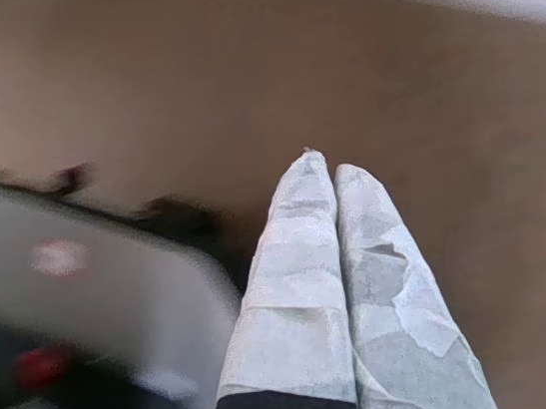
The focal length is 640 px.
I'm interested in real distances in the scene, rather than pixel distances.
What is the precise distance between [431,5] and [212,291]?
1.263 ft

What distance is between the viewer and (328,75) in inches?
27.14

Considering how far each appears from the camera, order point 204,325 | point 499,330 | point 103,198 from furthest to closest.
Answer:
1. point 103,198
2. point 499,330
3. point 204,325

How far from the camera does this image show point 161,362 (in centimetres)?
47.3

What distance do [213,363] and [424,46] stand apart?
38.9cm

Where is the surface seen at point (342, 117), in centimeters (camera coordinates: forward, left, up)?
(68.5, -7.4, 9.2)

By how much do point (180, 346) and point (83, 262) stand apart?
99 mm

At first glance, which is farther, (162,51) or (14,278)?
(162,51)

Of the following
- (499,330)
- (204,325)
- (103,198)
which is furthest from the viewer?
(103,198)

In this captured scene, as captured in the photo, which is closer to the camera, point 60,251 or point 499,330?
point 60,251

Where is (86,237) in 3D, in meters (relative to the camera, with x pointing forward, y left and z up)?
(0.484, 0.141, -0.025)

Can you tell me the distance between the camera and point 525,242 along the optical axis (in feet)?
2.040

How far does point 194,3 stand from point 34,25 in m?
0.228

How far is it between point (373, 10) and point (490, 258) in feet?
0.920

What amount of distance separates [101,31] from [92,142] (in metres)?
0.135

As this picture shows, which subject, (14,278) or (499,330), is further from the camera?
(499,330)

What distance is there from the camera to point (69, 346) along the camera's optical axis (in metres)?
0.496

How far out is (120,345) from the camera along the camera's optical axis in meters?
0.481

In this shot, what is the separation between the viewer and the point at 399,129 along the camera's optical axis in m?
0.663

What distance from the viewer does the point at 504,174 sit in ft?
2.060

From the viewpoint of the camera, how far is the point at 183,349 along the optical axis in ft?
1.527

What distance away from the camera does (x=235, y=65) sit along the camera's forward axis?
0.727 meters

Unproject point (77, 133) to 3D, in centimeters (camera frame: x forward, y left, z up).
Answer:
(80.2, 24.4, 8.9)
